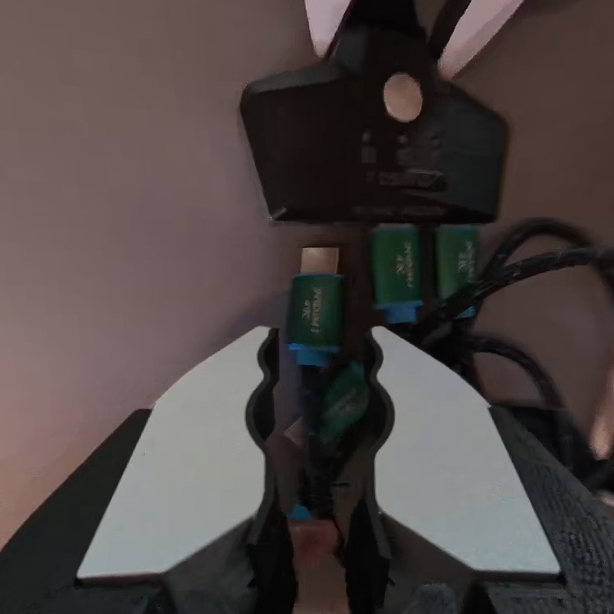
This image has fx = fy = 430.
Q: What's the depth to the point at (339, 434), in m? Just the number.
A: 0.155
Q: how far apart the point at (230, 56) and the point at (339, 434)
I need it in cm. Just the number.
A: 13.3
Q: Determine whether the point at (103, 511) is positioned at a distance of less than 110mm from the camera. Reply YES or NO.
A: YES
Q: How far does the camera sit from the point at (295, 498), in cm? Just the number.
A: 16.2
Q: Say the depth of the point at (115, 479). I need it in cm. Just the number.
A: 7.5
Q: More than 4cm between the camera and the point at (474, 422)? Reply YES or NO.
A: YES
